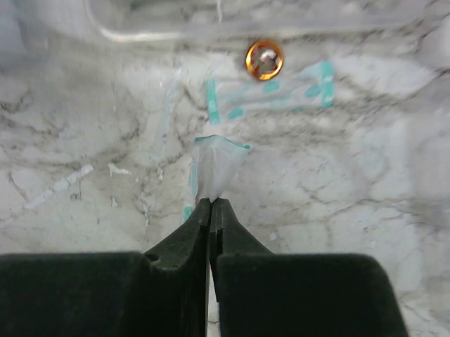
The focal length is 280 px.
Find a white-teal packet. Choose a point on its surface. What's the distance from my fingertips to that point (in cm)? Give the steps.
Where the fingertips would meet: at (213, 203), depth ≈ 14.9 cm
White-teal packet: at (233, 100), depth ≈ 18.8 cm
Ahead = object depth - fingertip depth = 18.8 - 14.9 = 3.9 cm
Right of the fingertips ≈ 1.2 cm
Down from the fingertips ≈ -6.6 cm
Distance = √(ahead² + right² + down²) = √(3.9² + 1.2² + (-6.6)²) = 7.8 cm
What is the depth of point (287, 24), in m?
0.19
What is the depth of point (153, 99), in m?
0.20
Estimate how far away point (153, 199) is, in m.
0.21
